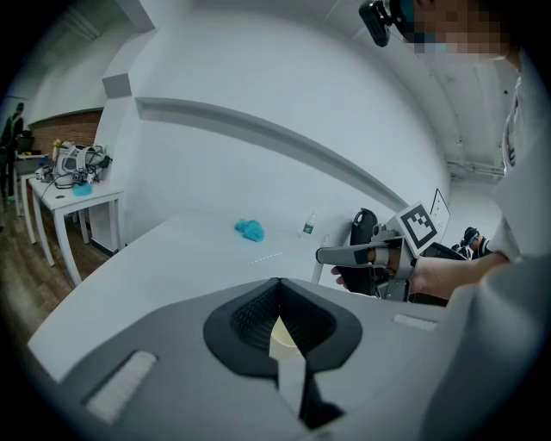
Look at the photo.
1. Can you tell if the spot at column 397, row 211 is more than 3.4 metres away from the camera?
no
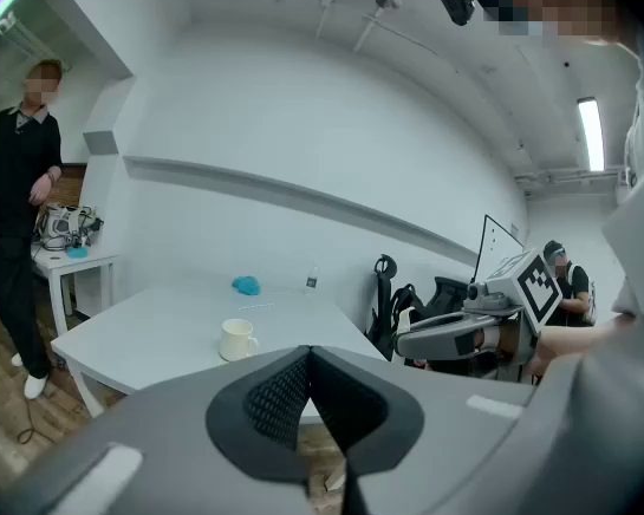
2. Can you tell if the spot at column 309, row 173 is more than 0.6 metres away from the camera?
yes
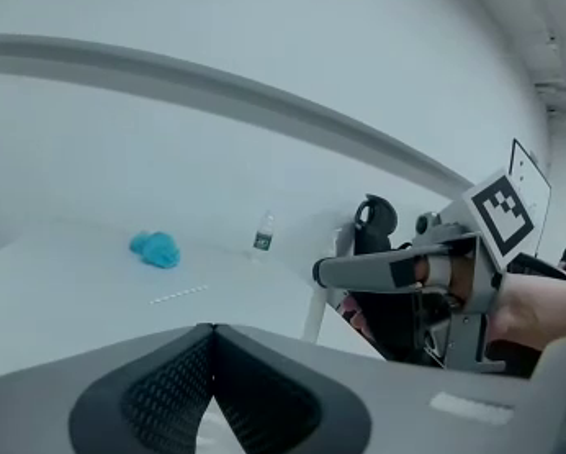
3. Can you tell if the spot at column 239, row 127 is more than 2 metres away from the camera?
no
